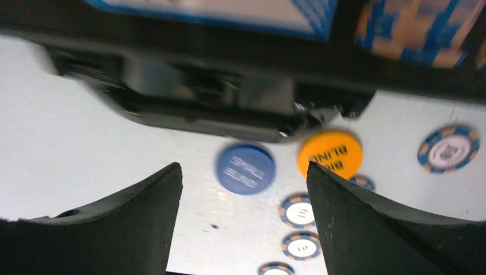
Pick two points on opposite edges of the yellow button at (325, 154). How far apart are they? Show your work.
True size ≈ 4.8 cm
Opposite edges: (299, 153), (362, 156)
Size in pixels = √((362 - 299)² + (156 - 153)²) = 63 px
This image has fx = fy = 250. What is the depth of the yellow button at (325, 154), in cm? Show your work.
Depth = focal length · true size / size in pixels = 250 · 4.8 / 63 = 19.0 cm
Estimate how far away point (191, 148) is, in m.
0.19
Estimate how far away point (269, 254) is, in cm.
25.6
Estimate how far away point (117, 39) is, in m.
0.10
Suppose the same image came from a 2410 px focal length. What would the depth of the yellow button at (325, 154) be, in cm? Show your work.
Depth = focal length · true size / size in pixels = 2410 · 4.8 / 63 = 183.6 cm
